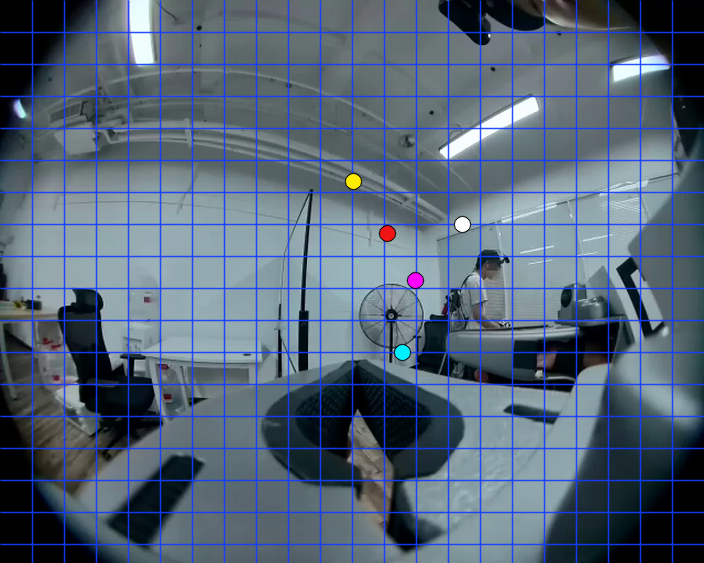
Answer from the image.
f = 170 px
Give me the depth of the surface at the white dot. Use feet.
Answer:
8.5 feet from the camera.
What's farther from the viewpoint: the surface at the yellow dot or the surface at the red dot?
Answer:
The surface at the red dot is farther.
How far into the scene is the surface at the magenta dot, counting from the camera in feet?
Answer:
I'd say 9.8 feet.
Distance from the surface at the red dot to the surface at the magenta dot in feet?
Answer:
Somewhere around 3.3 feet.
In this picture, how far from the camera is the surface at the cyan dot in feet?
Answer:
It's 8.4 feet away.
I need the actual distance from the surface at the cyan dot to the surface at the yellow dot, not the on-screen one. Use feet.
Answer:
The distance is about 8.8 feet.
